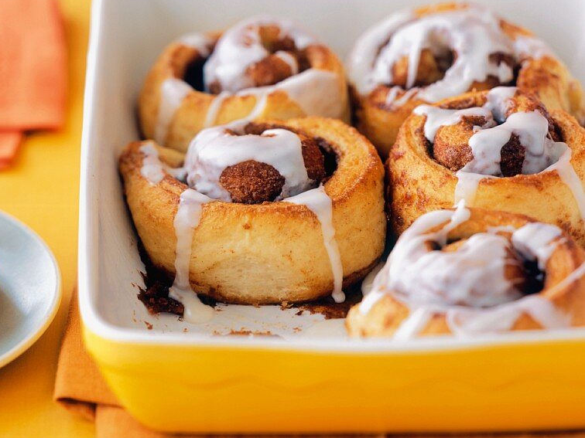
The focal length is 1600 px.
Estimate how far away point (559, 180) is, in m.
0.556
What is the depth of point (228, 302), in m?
0.575
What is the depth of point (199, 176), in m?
0.588
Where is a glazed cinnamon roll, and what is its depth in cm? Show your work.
Pixel: (260, 212)
Edge pixels: (132, 215), (382, 207)
Size in the image = √((382 - 132)² + (215 - 207)²) = 250 px
Physical size ≈ 9.0 cm
Depth = focal length · physical size / size in the image = 1600 · 9.0 / 250 = 57.6 cm
